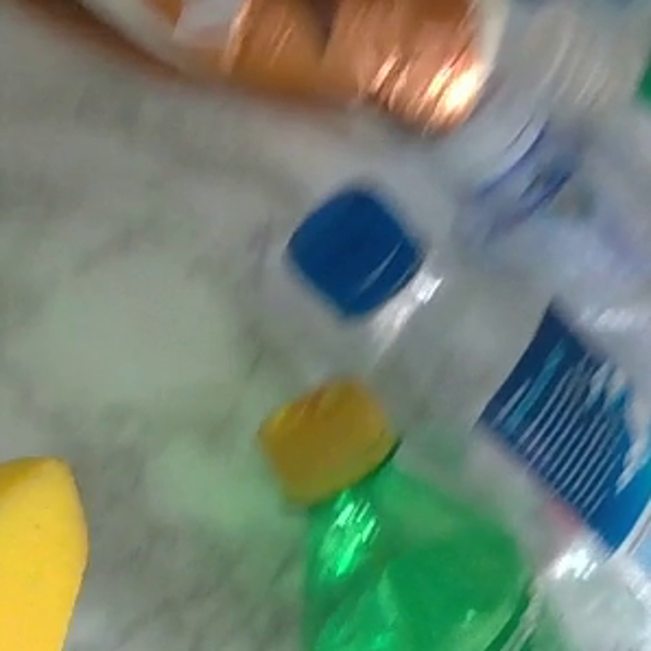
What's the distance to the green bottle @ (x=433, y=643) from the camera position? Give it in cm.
~19.1cm
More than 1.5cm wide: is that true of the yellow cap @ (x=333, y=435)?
Yes
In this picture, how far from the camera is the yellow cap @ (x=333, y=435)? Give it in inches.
~7.8in
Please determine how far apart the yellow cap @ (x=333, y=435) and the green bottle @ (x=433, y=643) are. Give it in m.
~0.051m
